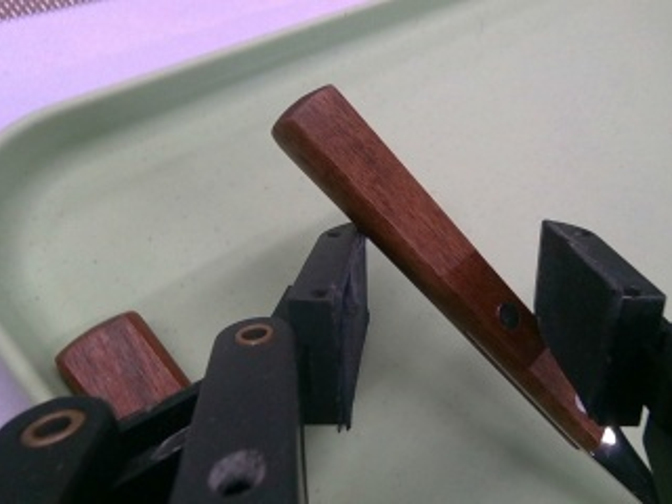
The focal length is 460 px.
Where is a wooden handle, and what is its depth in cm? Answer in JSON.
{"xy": [328, 141], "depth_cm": 8.3}
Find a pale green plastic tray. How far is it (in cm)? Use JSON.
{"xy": [603, 116], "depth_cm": 19.8}
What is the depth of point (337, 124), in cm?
8.4
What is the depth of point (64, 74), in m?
0.12
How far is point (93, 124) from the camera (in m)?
0.11
